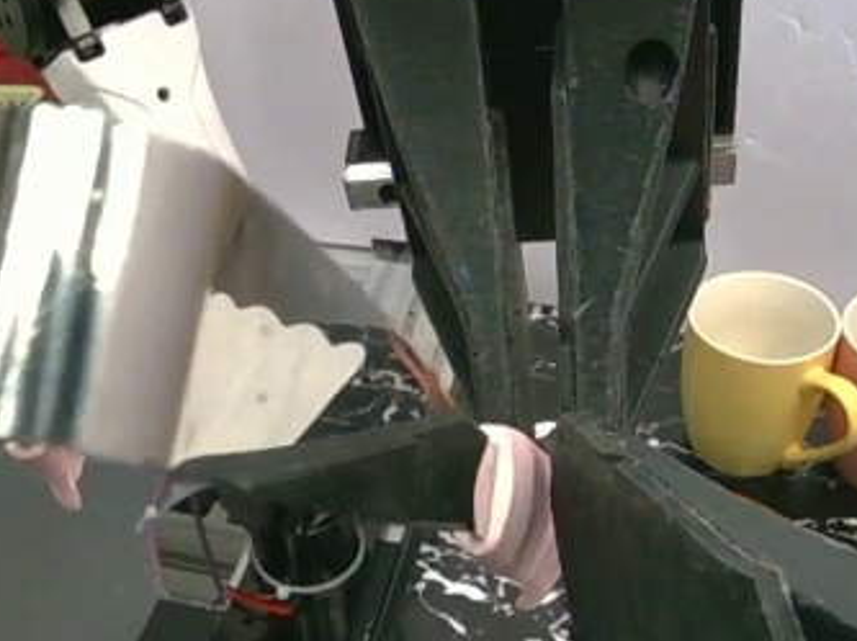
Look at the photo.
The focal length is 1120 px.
If an object sitting exactly at the photo's centre swapped places with the yellow cup, which way would that object move, right or left?
=> right
Dragging the yellow cup to the right in the image: away from the centre or toward the centre?
=> away from the centre
